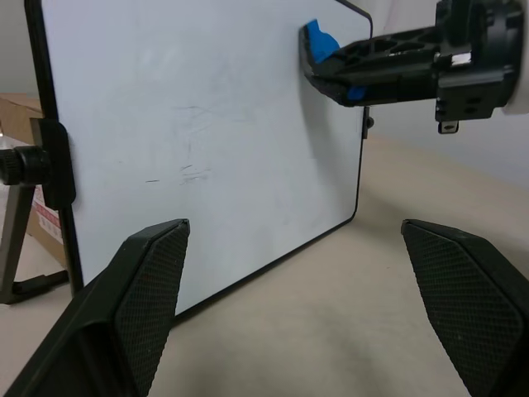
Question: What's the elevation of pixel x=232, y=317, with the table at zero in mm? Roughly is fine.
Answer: 0

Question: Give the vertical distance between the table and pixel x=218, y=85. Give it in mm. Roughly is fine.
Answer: 132

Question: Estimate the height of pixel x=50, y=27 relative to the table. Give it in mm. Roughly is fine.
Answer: 150

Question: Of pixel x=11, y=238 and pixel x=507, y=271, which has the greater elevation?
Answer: pixel x=507, y=271

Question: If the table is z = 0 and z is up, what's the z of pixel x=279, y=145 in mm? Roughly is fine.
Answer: 94

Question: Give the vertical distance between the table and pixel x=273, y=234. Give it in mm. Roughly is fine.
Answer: 30

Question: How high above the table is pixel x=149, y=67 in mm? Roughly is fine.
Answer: 139

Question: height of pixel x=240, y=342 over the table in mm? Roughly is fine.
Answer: 0

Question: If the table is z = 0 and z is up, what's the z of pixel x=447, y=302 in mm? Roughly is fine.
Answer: 99

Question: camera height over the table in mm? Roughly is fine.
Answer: 148

